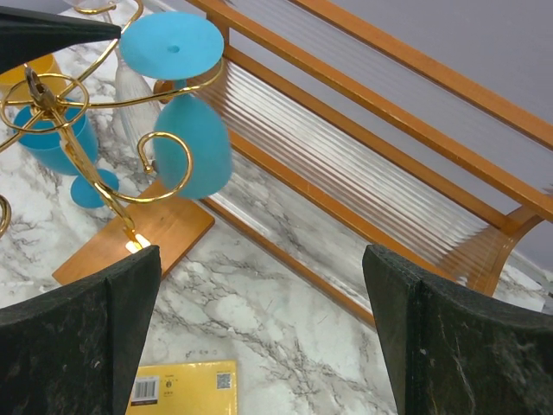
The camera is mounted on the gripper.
(1) The spot at (151, 23) is how far from the camera in meters? Use a full sentence.
Solution: The spot at (151, 23) has a depth from the camera of 0.26 m.
(2) Find the distance between the spot at (518, 154) and the spot at (140, 391). Answer in meters. Use a full sentence.
Solution: Between the spot at (518, 154) and the spot at (140, 391), the distance is 0.53 m.
(3) Could you tell me how far apart the spot at (308, 259) and the spot at (151, 23) really are in meters? Use a full sentence.
Solution: The spot at (151, 23) lies at a distance from the spot at (308, 259) of about 0.40 m.
(4) The spot at (518, 154) — depth in meters? Use a full sentence.
Solution: The spot at (518, 154) lies at roughly 0.36 m from the camera.
(5) Check whether the distance from the camera to the spot at (140, 391) exceeds 0.9 m.
Solution: No.
(6) Along the viewing direction, how far away is the spot at (165, 333) in meters? Use a full sentence.
Solution: The spot at (165, 333) has a depth from the camera of 0.48 m.
(7) Please give distance of the spot at (397, 306) from the spot at (165, 333). Answer in meters. Use a full sentence.
Solution: Taking depth into account, the spot at (397, 306) and the spot at (165, 333) are 0.44 m apart.
(8) The spot at (397, 306) and the spot at (308, 259): which one is nearer to the camera? Use a full sentence.
Solution: Between the spot at (397, 306) and the spot at (308, 259), the one closer to the camera is the spot at (397, 306).
